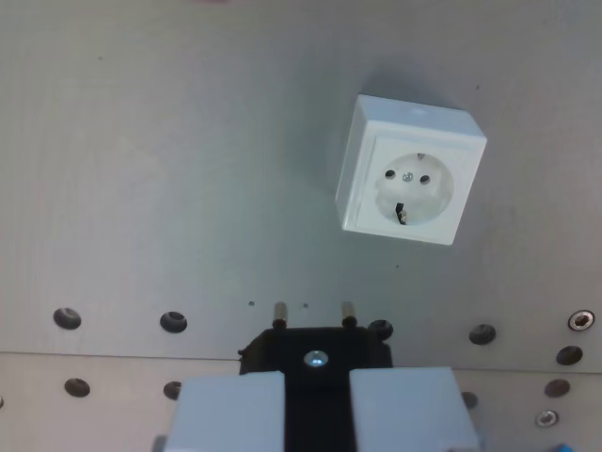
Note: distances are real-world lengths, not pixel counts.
What is the distance between point (189, 167) and point (322, 138), measured point to point? No need to be exact. -> ~8 cm.
Point (552, 86) is how far from the camera? No need to be exact. -> ~32 cm.
What's the depth to point (13, 375)? No need to be exact. -> ~41 cm.
Point (76, 256) farther than point (582, 45) by? No need to be exact. -> ~5 cm.
If I'm looking through this camera, how far away is point (476, 338)? No need to be exact. -> ~40 cm.
How far apart, point to point, are point (552, 86) and point (76, 256)? No need to be exact. -> ~30 cm.
Estimate the distance from the camera to point (189, 167). No need to be exact. -> ~33 cm.
